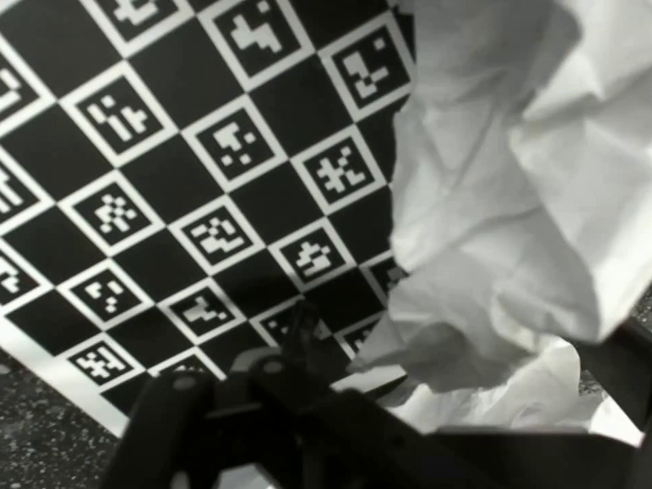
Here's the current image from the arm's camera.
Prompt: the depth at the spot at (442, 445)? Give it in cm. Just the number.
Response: 8.8

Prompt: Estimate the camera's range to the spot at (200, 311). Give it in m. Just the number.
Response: 0.168

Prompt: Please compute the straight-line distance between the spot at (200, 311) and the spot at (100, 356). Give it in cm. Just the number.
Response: 4.2

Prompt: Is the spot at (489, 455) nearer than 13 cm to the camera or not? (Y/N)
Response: Y

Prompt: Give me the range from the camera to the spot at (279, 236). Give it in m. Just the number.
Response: 0.152

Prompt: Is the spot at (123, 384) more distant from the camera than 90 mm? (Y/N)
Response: Y

